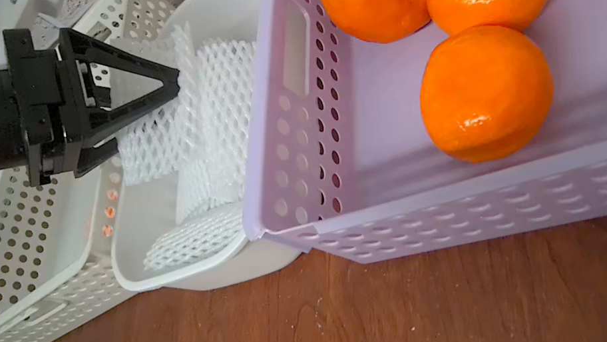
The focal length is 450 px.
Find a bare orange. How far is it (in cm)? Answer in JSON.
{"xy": [487, 94], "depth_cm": 20.0}
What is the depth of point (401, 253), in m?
0.23
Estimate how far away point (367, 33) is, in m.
0.28
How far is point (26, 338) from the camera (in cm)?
42.2
